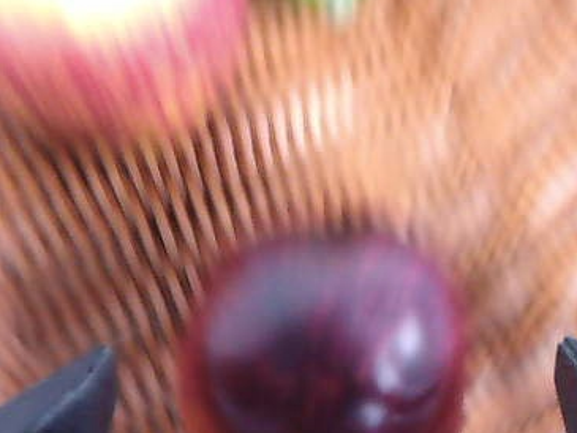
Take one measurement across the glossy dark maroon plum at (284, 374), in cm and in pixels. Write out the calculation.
Actual span ~ 5.6 cm
Edges: (181, 374), (463, 374)
Apparent span = 463 - 181 = 282 px
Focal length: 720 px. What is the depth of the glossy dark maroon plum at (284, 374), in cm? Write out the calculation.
Depth = focal length * actual span / apparent span = 720 * 5.6 / 282 = 14.3 cm
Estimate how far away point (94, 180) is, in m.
0.202
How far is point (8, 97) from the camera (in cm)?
16.3
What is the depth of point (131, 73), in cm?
15.7
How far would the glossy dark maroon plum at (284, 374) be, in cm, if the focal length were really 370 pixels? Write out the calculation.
Depth = focal length * actual span / apparent span = 370 * 5.6 / 282 = 7.3 cm
